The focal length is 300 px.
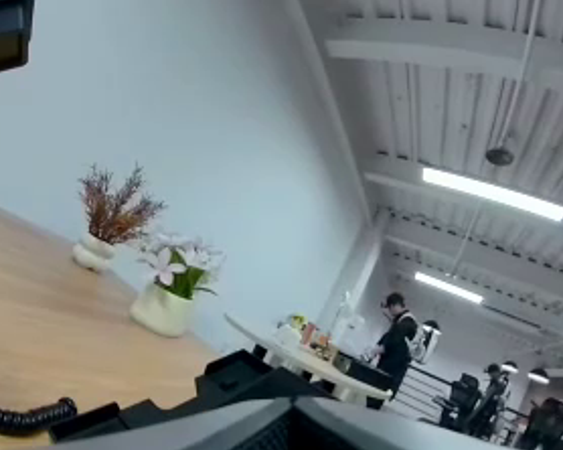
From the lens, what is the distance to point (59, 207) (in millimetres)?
1078

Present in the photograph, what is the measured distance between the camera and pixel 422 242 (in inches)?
152.10

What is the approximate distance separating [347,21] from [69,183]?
6.746 ft

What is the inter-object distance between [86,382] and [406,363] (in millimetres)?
3221

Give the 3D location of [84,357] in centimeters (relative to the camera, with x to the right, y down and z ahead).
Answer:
(-21.6, 14.1, 28.3)

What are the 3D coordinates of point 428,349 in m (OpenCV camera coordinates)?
(1.460, 1.232, 2.705)

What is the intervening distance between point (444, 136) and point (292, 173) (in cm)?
148.8

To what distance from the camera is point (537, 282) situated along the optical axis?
3134 millimetres

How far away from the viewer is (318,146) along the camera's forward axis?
8.386 ft

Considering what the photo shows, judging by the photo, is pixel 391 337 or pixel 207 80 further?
pixel 391 337

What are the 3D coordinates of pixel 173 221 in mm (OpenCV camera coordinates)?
(-573, -20, 1577)

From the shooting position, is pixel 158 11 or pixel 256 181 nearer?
pixel 158 11

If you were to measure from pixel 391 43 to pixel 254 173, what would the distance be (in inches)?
48.29

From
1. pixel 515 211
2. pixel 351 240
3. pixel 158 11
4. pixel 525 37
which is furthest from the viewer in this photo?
pixel 351 240

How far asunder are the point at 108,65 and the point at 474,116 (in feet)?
8.26

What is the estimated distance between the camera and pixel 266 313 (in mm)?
2604

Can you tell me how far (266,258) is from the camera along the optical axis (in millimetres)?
2388

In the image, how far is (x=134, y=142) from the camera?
1284mm

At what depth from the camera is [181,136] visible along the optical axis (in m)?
1.48

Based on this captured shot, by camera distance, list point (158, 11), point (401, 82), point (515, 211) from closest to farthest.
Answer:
point (158, 11) < point (401, 82) < point (515, 211)

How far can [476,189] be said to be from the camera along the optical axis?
2.11m

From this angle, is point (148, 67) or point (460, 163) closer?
point (148, 67)

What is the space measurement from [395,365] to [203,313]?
2070 millimetres
